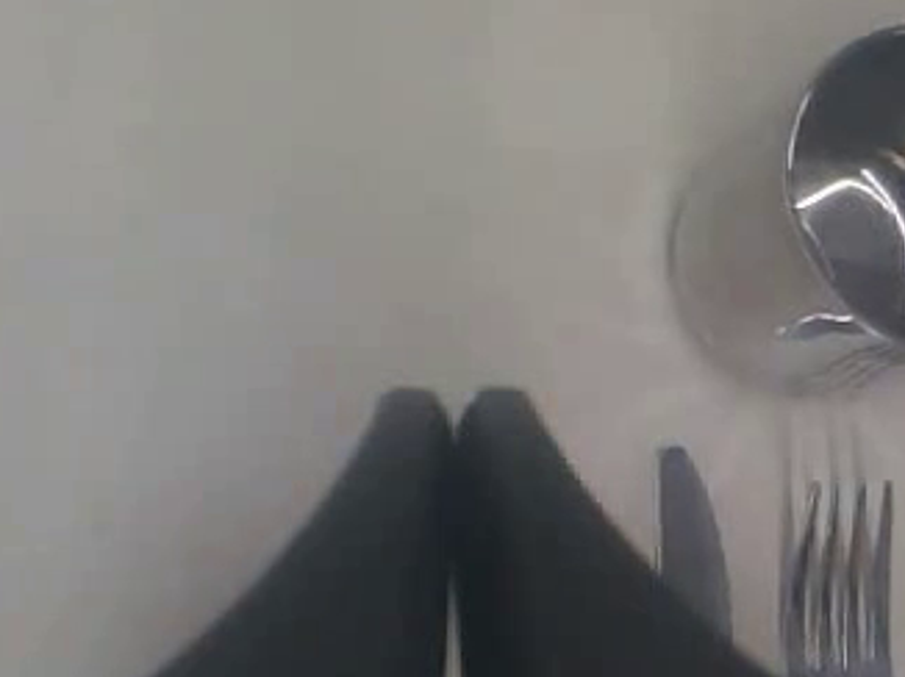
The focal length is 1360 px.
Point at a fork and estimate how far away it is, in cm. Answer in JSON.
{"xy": [836, 581], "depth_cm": 32.0}
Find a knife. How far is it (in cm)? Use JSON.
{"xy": [695, 567], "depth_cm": 31.7}
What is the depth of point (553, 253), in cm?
33.4
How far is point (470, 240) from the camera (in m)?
0.332
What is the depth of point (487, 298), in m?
0.328
